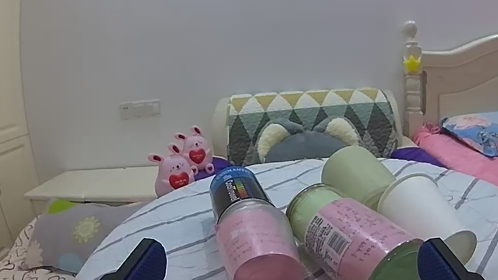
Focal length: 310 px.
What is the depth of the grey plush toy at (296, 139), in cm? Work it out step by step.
Actual size ~ 36.4 cm
Edges: (257, 143), (358, 133)
Size in pixels = sqrt((358 - 257)**2 + (143 - 133)**2) = 101 px
Depth = focal length * actual size / size in pixels = 310 * 36.4 / 101 = 111.7 cm
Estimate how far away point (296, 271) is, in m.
0.214
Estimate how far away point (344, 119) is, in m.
1.102
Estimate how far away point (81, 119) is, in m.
1.384
